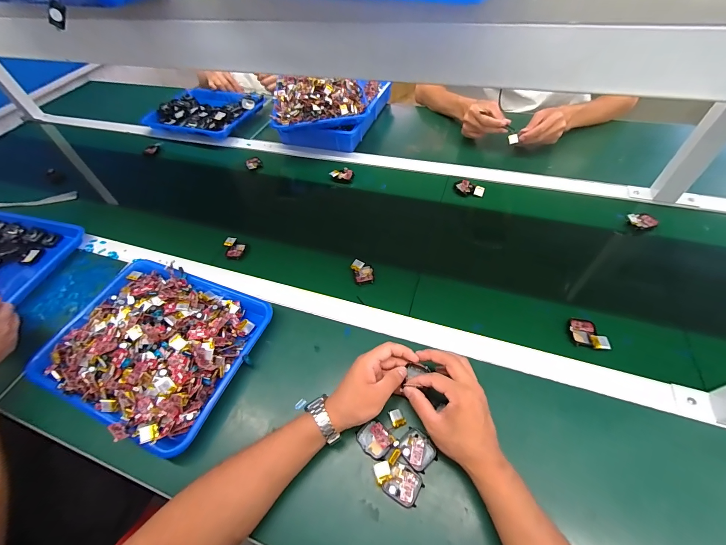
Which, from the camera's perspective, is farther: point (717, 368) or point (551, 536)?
point (717, 368)

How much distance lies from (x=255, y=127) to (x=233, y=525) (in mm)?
941

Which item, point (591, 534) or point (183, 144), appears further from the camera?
point (183, 144)

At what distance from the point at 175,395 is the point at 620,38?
1.903 feet

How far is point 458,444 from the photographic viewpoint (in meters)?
0.352

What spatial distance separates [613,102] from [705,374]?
2.181 feet

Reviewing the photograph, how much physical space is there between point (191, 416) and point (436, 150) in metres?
0.774

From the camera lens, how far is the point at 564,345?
48.8 centimetres

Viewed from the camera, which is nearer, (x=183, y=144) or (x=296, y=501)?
(x=296, y=501)

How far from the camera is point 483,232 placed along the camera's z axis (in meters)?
1.083

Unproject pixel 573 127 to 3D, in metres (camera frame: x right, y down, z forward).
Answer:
(0.516, -0.356, 0.777)

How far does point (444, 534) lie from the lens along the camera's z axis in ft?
1.176

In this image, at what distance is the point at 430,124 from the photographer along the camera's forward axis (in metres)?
0.891

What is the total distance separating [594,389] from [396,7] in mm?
487

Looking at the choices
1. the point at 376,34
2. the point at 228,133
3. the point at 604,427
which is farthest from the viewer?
the point at 228,133

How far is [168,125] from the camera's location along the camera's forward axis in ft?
3.000

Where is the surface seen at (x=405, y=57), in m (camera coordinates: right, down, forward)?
(0.032, -0.161, 0.238)

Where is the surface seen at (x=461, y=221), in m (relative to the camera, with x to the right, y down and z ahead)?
(0.342, -0.177, 1.107)

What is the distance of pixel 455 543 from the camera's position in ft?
1.156

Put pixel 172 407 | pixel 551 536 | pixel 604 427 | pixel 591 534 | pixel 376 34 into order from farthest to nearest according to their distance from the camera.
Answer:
pixel 172 407 → pixel 604 427 → pixel 591 534 → pixel 551 536 → pixel 376 34

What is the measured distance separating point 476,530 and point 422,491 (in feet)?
0.217

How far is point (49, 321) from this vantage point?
0.578 m

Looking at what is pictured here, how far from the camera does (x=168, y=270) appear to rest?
0.574 metres
